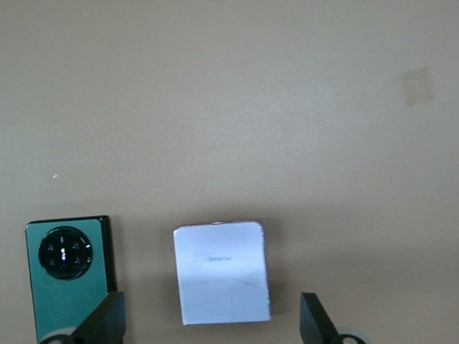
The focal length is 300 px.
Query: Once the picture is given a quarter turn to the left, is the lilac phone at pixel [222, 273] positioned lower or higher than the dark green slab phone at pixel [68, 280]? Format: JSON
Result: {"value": "higher"}
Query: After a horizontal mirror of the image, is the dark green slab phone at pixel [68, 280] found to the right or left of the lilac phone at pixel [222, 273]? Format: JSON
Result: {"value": "right"}
